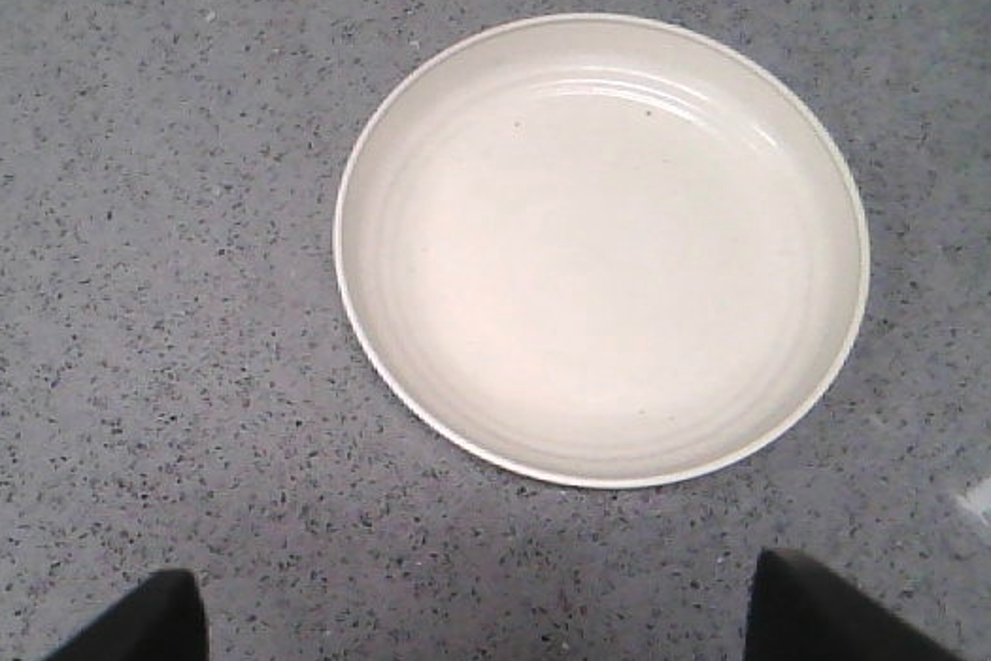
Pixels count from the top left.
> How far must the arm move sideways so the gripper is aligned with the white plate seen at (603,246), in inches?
2.1 to the right
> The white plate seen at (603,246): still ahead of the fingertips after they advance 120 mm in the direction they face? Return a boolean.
true
